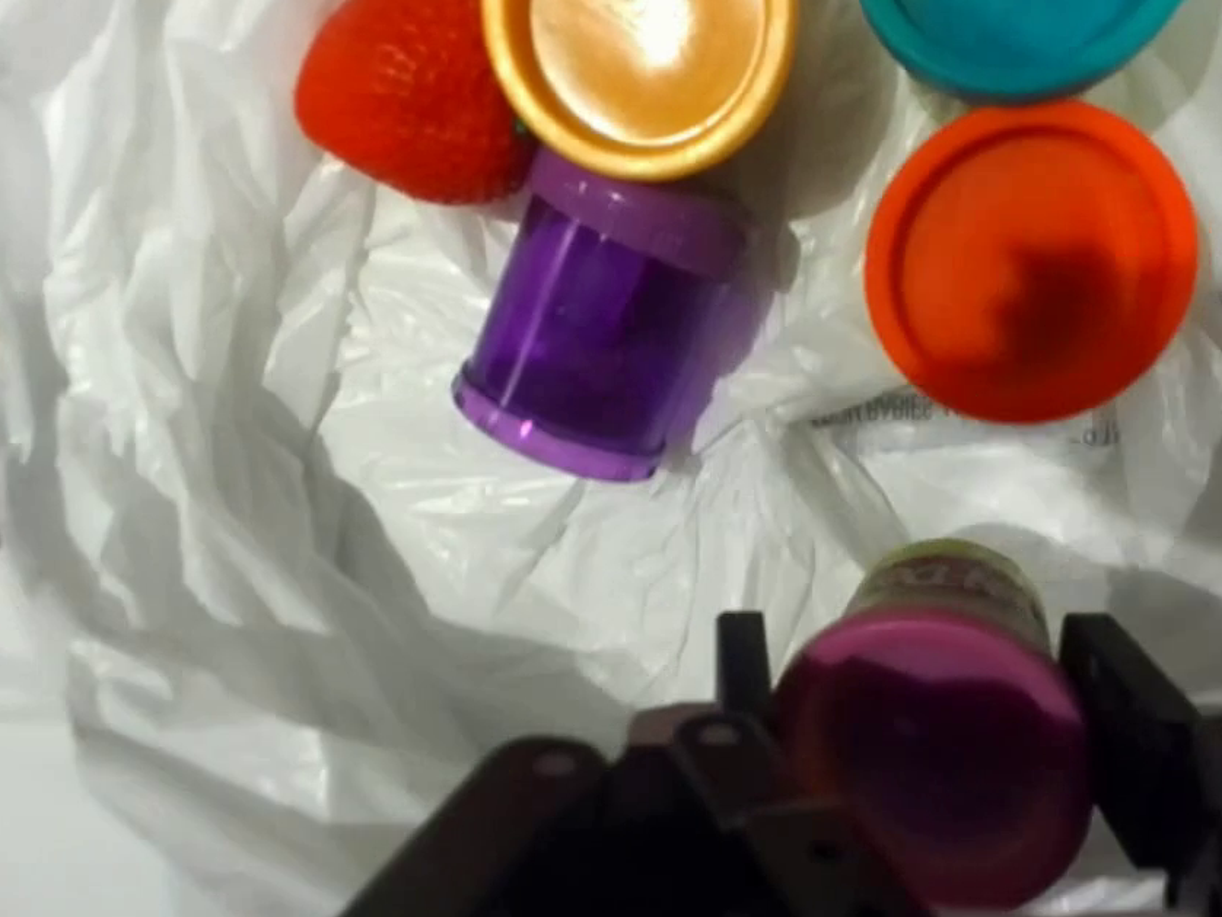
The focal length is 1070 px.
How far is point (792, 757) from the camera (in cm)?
15.4
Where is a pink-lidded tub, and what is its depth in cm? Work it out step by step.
Position in the image: (938, 760)
Endpoints: (843, 617), (1084, 842)
Size in the image = sqrt((1084 - 843)^2 + (842 - 617)^2) = 330 px
Real size ≈ 4.5 cm
Distance = focal length * real size / size in the image = 1070 * 4.5 / 330 = 14.6 cm
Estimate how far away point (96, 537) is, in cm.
22.2
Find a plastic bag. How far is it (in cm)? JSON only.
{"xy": [225, 613], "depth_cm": 22.7}
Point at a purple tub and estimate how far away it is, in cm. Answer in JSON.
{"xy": [602, 336], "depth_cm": 20.5}
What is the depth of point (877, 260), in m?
0.181
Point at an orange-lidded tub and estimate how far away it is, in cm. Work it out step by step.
Position in the image: (645, 73)
Endpoints: (503, 90), (780, 90)
Size in the image = 780 - 503 = 277 px
Real size ≈ 4.6 cm
Distance = focal length * real size / size in the image = 1070 * 4.6 / 277 = 17.8 cm
